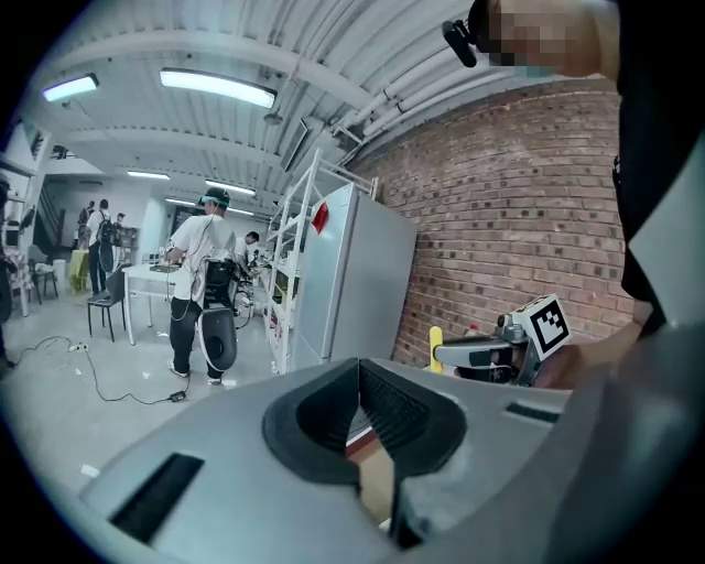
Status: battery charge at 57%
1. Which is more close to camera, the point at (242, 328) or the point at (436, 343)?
the point at (436, 343)
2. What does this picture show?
It shows a gripper's view of a busy indoor workspace with several people, white shelves, a tall pale cabinet-like unit and a brick wall.
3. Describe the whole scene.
A fisheye view looks past a gripper's dark jaws into a bright indoor workspace with a brick wall on the right and a tall pale cabinet-like unit beside white shelving. Several people stand further back on the left, one of them in a white top and dark cap with equipment on their back. A person is close by on the right, and a second device with a black-and-white square marker is near their hand.
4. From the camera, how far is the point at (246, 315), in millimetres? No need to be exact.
around 2412 millimetres
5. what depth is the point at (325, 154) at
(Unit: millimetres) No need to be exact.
around 1844 millimetres
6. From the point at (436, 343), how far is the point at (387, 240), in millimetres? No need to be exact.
around 718 millimetres
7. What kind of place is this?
An indoor workshop or lab
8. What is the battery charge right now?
57%
